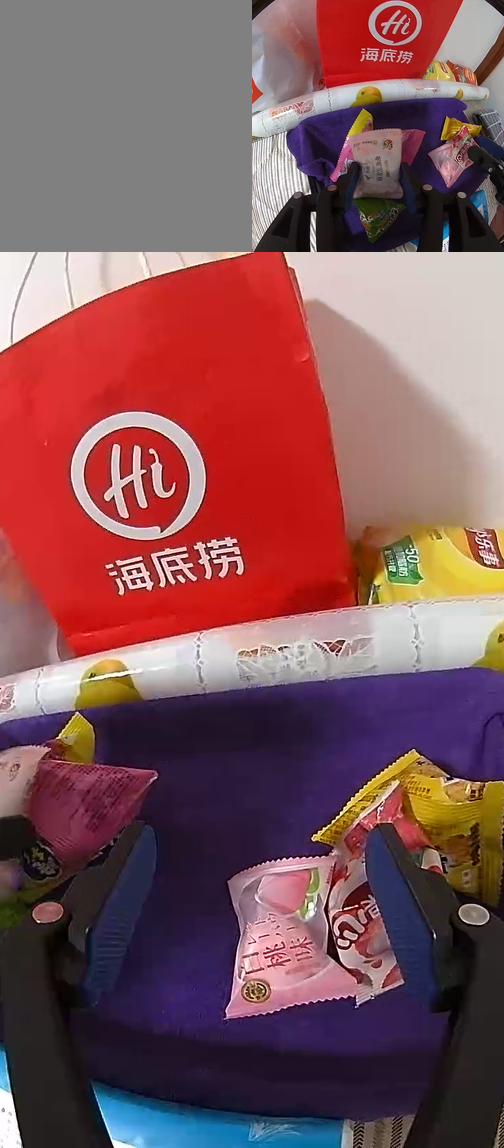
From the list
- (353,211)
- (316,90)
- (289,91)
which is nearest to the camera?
(353,211)

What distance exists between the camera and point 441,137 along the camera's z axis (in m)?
0.21

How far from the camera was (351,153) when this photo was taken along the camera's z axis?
0.412ft

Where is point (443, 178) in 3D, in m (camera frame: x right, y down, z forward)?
(0.119, 0.094, 0.177)

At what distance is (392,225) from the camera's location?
128 mm

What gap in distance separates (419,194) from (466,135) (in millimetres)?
181

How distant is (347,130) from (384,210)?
0.416 feet

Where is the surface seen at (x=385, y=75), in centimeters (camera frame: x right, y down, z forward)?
(1.5, -10.1, 22.5)

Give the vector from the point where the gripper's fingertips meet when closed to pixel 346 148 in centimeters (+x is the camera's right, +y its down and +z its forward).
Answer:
(-3.7, -1.8, 0.5)

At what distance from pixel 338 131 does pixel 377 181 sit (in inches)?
4.07

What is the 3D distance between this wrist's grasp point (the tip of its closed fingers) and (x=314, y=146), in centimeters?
9.2

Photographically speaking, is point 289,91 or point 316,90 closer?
point 289,91

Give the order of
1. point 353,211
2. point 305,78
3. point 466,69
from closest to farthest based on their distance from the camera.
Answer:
1. point 353,211
2. point 305,78
3. point 466,69

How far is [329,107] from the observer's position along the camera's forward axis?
0.535 feet

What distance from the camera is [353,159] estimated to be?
12.1 cm

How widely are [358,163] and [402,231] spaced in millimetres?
130

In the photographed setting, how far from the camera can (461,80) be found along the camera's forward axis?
343mm

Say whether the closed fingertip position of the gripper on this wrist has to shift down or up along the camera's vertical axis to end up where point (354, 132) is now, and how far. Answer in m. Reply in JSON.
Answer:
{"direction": "up", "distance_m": 0.035}

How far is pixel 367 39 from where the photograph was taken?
146 mm

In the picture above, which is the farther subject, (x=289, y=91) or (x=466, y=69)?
(x=466, y=69)

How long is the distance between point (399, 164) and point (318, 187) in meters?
0.11

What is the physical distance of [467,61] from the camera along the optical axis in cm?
36.6

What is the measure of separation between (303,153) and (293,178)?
59 millimetres

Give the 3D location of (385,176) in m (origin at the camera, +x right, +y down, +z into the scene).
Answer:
(0.007, 0.049, 0.108)

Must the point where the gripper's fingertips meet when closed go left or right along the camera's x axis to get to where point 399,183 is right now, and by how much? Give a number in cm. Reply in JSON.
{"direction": "right", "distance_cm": 2.0}

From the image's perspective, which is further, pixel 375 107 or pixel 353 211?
pixel 375 107

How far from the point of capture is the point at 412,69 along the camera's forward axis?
22.4cm
